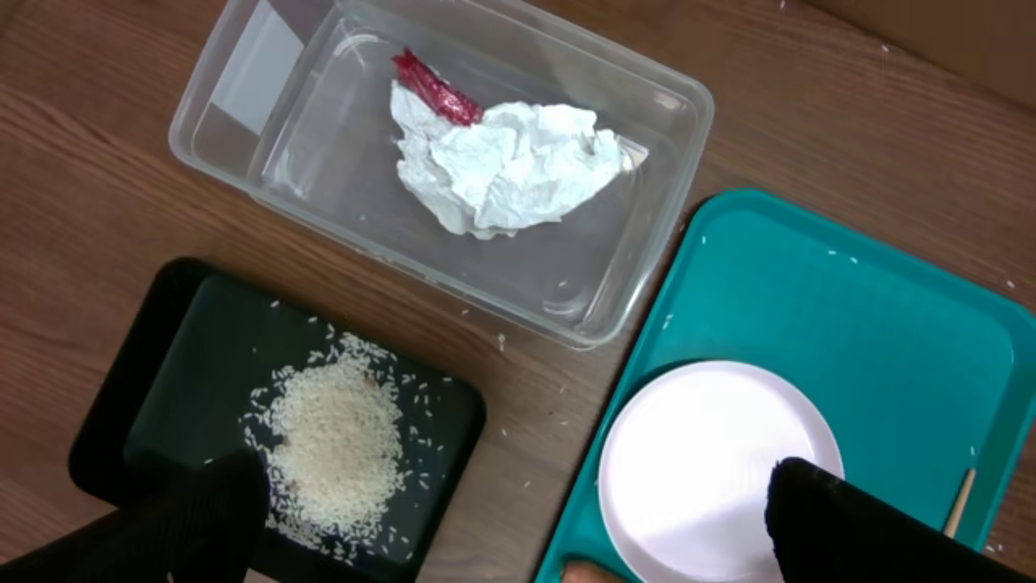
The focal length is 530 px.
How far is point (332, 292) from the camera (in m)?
0.43
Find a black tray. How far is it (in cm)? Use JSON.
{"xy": [214, 337], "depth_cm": 42.3}
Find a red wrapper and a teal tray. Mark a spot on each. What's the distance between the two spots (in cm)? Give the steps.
Red wrapper: pixel (447, 102), depth ≈ 39.1 cm
Teal tray: pixel (793, 297), depth ≈ 42.6 cm
Offset in the image plane ≈ 31.2 cm
Depth offset = 42.6 − 39.1 = 3.5 cm
Total distance = √(offset in the image plane² + depth offset²) = √(31.2² + 3.5²) = 31.4 cm
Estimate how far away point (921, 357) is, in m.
0.42
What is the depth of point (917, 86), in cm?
44.3
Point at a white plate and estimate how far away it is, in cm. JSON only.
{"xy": [703, 434], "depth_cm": 41.6}
